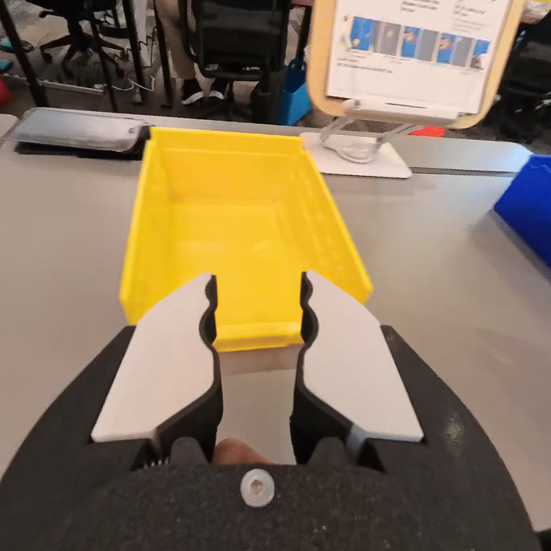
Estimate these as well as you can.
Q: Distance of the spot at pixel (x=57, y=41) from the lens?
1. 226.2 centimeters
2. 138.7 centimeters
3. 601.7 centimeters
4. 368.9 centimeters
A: 1.
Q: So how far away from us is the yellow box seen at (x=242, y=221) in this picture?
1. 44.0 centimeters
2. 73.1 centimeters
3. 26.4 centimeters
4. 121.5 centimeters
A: 1.
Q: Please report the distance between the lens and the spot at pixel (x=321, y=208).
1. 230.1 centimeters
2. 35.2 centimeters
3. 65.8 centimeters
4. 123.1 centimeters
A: 2.
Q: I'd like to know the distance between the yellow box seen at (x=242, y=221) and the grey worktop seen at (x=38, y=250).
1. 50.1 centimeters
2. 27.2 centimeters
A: 2.
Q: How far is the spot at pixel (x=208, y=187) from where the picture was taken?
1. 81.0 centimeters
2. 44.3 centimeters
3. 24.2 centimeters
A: 2.
